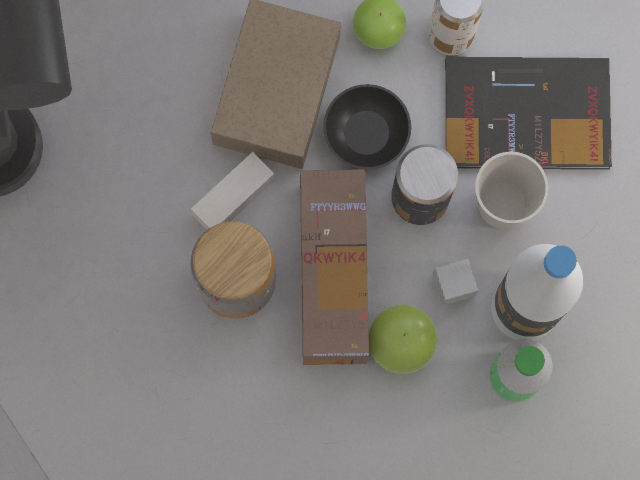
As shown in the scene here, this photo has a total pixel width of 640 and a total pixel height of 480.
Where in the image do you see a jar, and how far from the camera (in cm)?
(234, 269), 203.6 cm

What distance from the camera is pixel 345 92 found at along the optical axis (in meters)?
2.175

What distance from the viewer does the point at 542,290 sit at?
1936mm

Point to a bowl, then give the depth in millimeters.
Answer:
(367, 126), 2196 millimeters

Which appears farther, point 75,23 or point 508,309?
point 75,23

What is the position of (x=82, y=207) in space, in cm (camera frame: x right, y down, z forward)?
(-26.8, -3.7, 217.9)

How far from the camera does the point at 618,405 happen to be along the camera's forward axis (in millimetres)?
2144

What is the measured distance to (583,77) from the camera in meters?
2.200

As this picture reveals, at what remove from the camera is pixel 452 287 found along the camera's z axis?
2128 millimetres

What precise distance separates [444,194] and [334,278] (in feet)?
0.497

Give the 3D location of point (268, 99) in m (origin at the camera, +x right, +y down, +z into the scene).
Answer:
(-0.057, -0.156, 2.144)

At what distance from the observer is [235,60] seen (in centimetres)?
215.2

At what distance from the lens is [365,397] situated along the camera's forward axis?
2.143m

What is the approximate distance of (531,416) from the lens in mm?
2141

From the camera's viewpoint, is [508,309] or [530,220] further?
[530,220]

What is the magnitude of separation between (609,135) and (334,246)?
0.347 meters

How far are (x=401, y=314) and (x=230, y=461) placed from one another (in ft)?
0.820

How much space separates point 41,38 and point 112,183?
0.393m
